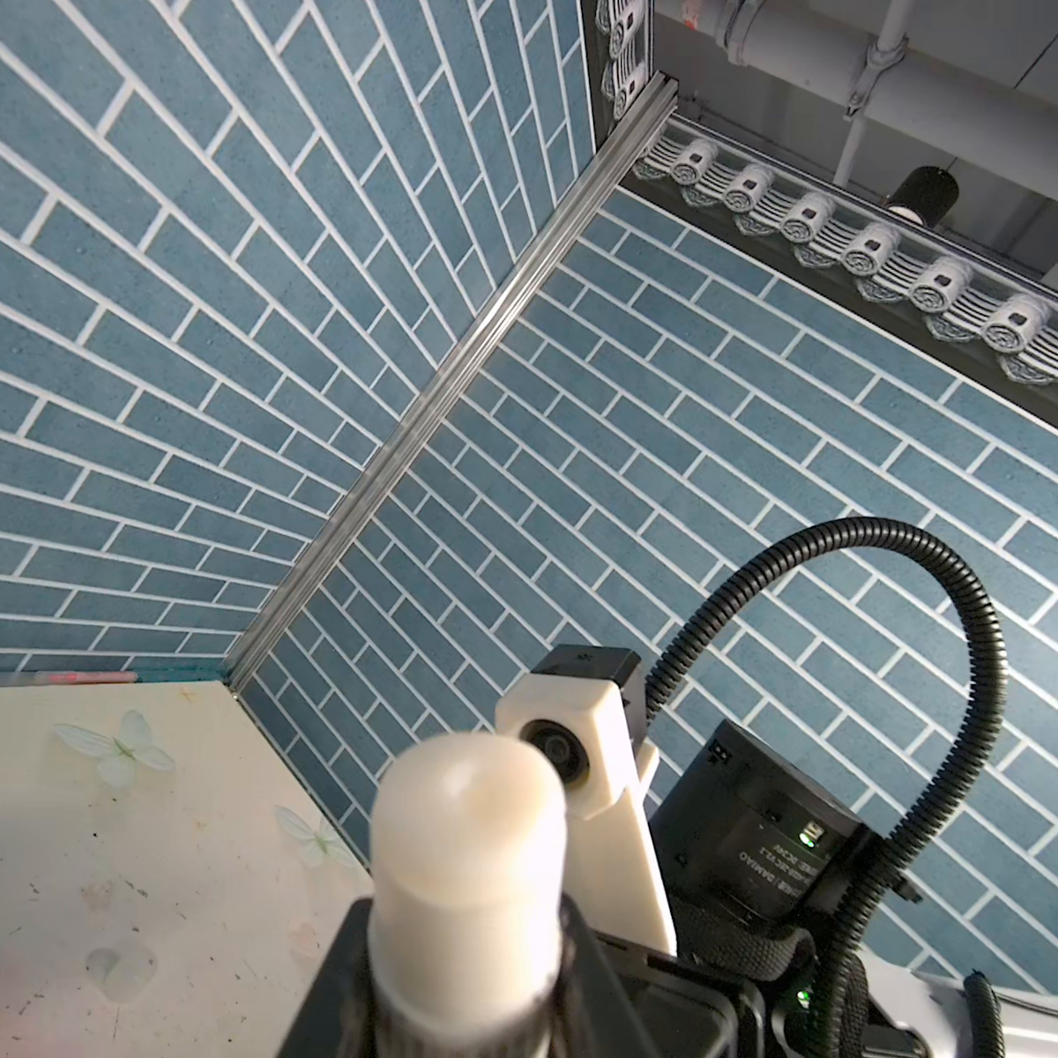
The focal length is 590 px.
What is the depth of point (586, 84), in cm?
67.0
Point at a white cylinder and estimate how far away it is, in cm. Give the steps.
Position in the image: (471, 806)
Edges: (375, 888), (561, 892)
Apparent size = √((561 - 375)² + (892 - 888)²) = 186 px
Physical size ≈ 2.1 cm
Distance from the camera = focal length · physical size / apparent size = 590 · 2.1 / 186 = 6.7 cm
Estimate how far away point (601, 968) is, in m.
0.075
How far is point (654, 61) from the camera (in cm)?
73.1
